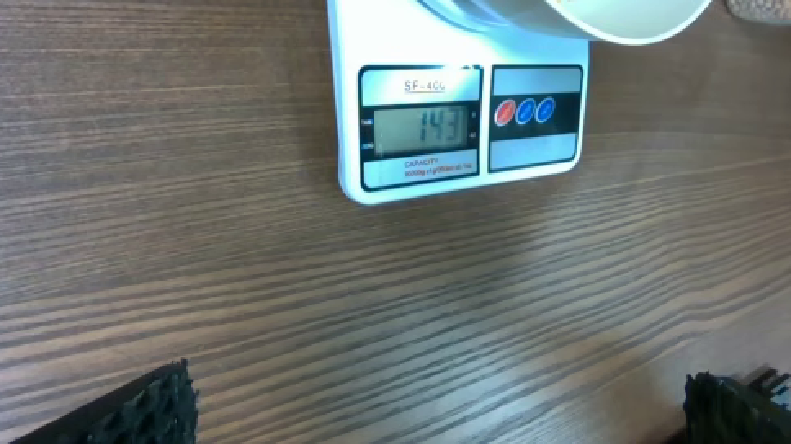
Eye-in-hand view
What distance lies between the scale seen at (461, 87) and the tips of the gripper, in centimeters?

about 18.5 cm

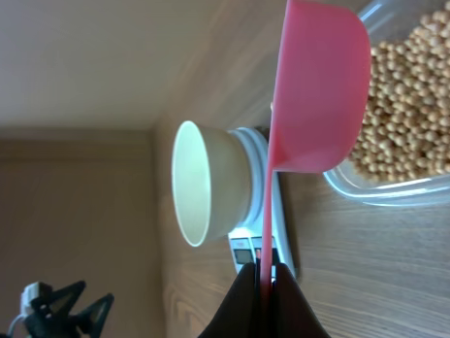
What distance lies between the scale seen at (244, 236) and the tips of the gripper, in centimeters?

about 37.9 cm

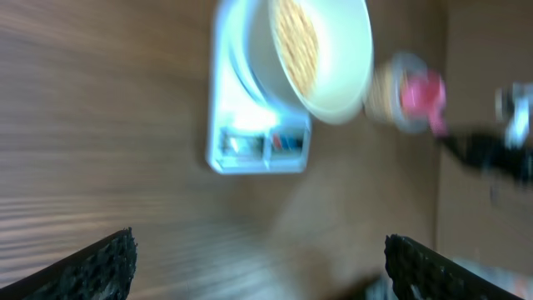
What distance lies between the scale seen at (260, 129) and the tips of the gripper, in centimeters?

about 23.4 cm

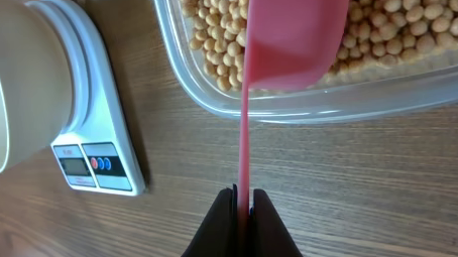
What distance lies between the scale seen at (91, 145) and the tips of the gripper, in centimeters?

about 29.9 cm

